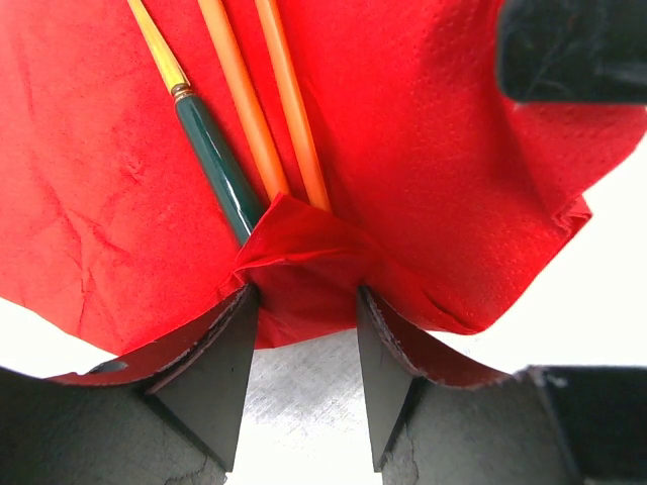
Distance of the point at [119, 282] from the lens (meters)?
0.148
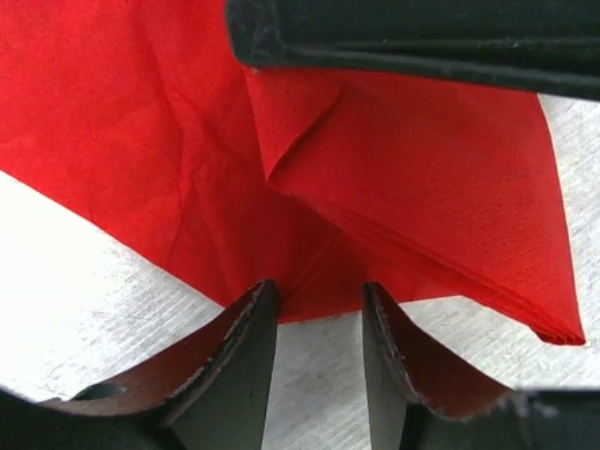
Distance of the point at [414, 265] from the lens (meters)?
0.140
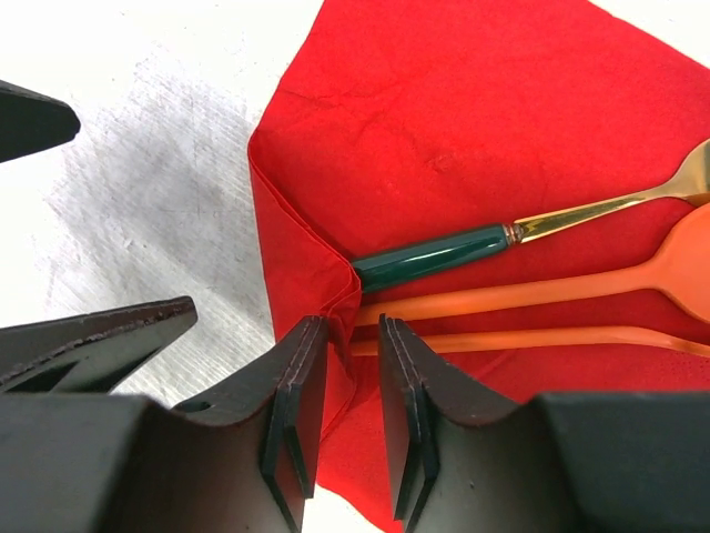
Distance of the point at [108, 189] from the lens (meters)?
0.197
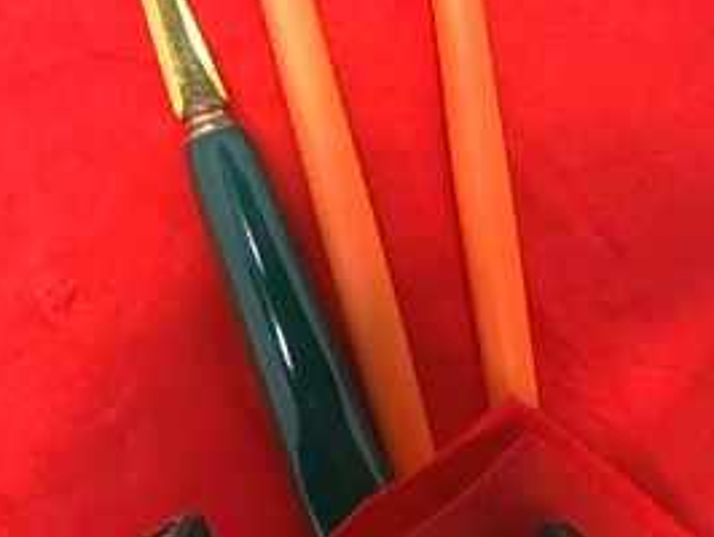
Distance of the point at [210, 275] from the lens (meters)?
0.162
